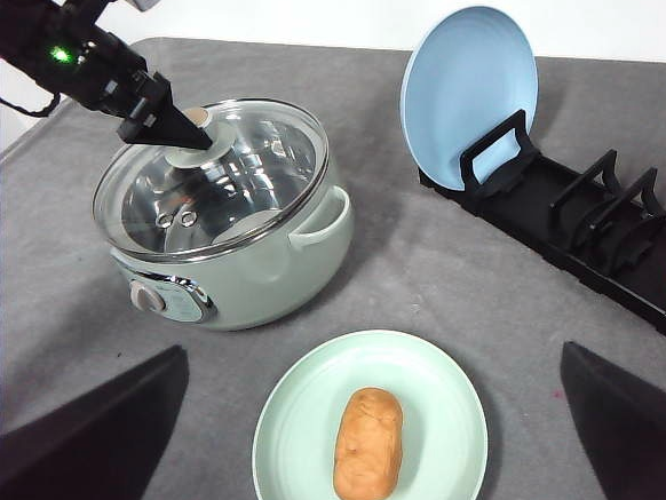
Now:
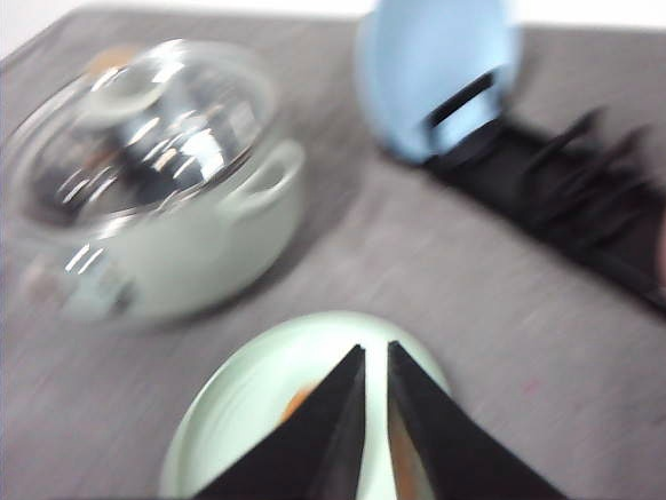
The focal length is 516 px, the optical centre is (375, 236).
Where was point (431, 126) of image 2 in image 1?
[466, 161]
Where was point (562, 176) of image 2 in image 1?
[584, 208]
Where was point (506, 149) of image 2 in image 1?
[533, 181]
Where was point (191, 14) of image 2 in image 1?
[242, 45]
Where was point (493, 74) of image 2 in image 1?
[521, 115]
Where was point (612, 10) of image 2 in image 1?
[634, 48]
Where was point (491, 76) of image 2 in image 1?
[519, 116]
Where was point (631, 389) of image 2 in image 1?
hidden
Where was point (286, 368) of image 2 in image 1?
[341, 376]
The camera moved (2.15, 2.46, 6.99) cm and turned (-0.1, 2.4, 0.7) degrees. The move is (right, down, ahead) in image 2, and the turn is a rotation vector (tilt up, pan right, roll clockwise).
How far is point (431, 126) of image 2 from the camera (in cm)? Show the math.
Match in image 1: (466, 161)
Lens distortion: small
Corrected for the turn = (466, 161) rotated by (0.1, -2.4, -0.7) degrees = (443, 160)
Parallax in y = 160 − 126 = 34 px
Pixels from centre = 160 − 236 = -76 px
Depth = (focal length × move down − pixels from centre × move ahead) ÷ parallax = (516 × 2.46 − (-76) × 6.99) ÷ 34 = (1269.36 − (-531.24)) ÷ 34 = 1800.6 ÷ 34 = 53.0 cm
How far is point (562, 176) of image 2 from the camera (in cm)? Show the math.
Match in image 1: (584, 208)
Lens distortion: small
Corrected for the turn = (584, 208) rotated by (0.1, -2.4, -0.7) degrees = (559, 205)
Parallax in y = 205 − 176 = 29 px
Pixels from centre = 205 − 236 = -31 px
Depth = (focal length × move down − pixels from centre × move ahead) ÷ parallax = (516 × 2.46 − (-31) × 6.99) ÷ 29 = (1269.36 − (-216.69)) ÷ 29 = 1486.05 ÷ 29 = 51.2 cm
